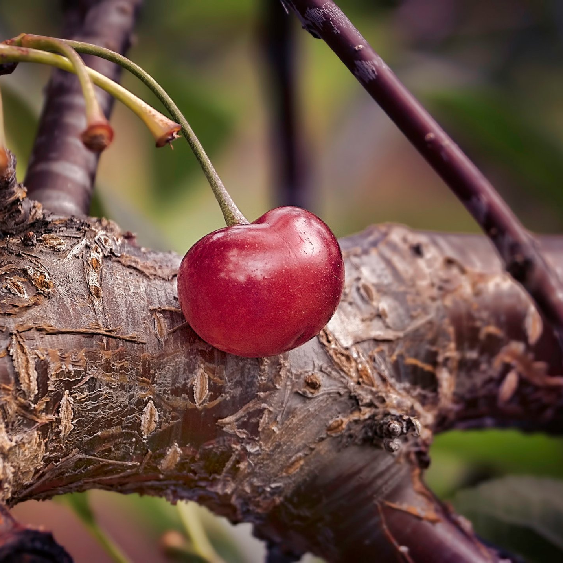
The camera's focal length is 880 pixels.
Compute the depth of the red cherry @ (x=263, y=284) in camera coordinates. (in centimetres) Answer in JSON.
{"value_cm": 11.4}
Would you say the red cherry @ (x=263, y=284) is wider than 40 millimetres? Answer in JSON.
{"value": false}
